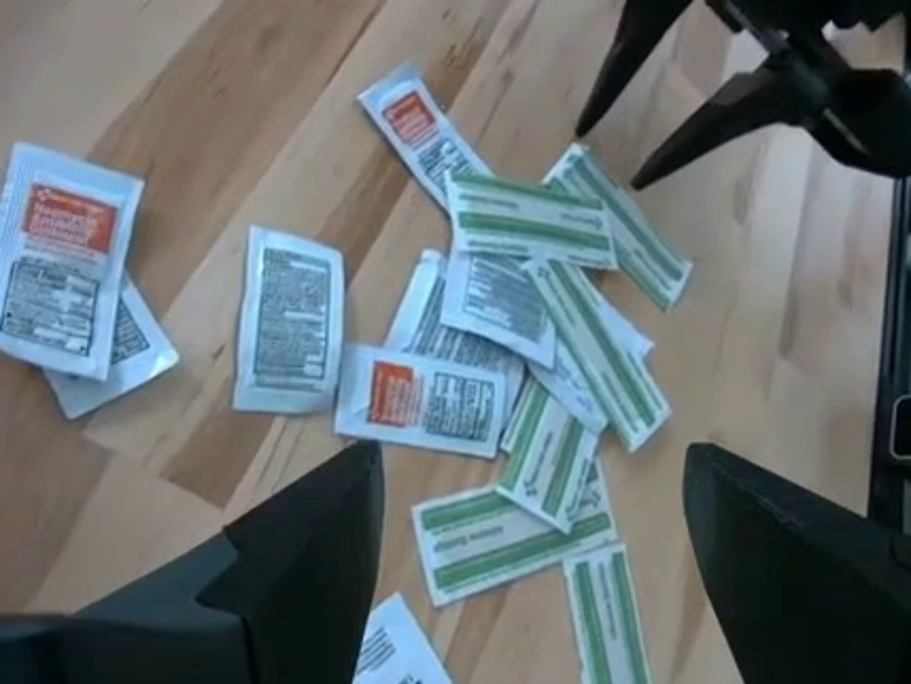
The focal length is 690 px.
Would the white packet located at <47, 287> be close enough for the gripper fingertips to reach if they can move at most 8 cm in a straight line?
No

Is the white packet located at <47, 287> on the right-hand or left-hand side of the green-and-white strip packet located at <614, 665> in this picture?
left

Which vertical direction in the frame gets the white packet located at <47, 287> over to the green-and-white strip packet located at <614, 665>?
down

